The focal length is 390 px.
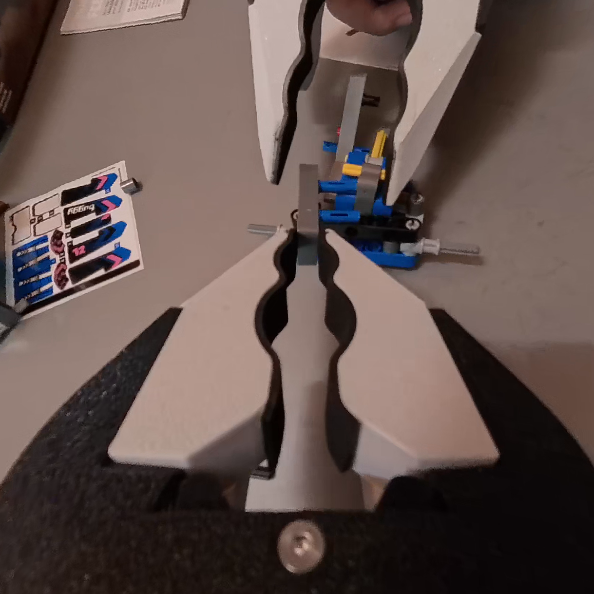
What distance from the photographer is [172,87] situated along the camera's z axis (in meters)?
0.25

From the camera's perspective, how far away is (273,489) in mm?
167

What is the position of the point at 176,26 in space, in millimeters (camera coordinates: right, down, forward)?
(-85, -193, 270)

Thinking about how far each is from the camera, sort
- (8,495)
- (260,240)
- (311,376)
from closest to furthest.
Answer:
(8,495)
(311,376)
(260,240)

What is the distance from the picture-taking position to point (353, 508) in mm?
158

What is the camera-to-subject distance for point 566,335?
15.8 cm

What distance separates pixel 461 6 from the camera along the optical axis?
0.414 feet

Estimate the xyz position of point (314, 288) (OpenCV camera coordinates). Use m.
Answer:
(0.009, -0.005, 0.189)

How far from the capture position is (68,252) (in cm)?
22.9

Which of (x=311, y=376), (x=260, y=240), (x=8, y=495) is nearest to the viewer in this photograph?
(x=8, y=495)

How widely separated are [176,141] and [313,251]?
14.3 centimetres

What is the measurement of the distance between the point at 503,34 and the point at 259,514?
261 mm

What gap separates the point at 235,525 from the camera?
2.12 inches

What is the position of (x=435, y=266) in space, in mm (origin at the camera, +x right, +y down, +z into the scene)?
(64, -15, 178)

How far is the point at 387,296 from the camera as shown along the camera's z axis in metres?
0.10

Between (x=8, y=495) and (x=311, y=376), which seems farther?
(x=311, y=376)

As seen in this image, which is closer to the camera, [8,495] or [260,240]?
[8,495]

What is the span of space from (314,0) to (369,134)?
78mm

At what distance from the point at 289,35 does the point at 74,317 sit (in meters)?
0.17

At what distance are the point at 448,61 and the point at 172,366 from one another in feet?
0.44

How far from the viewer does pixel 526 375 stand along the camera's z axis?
157 mm

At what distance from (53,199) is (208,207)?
106 millimetres
